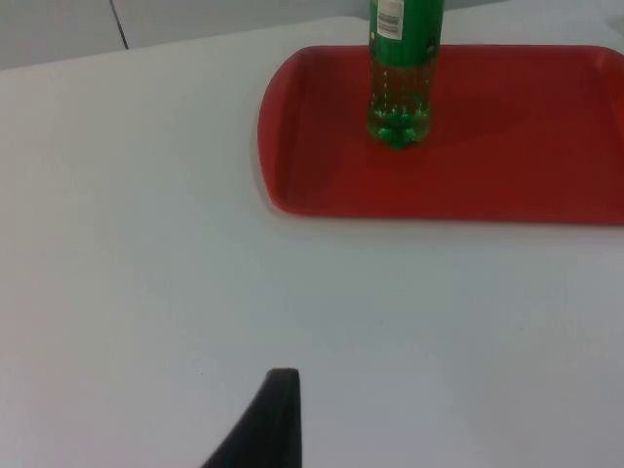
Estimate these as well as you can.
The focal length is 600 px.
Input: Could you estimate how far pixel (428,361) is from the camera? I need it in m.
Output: approximately 0.434 m
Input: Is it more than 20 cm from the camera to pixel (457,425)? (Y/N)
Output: Y
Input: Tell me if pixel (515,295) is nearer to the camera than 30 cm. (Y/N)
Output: N
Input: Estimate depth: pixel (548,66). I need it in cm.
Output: approximately 64.9 cm
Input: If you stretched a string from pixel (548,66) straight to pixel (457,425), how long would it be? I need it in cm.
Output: approximately 42.7 cm
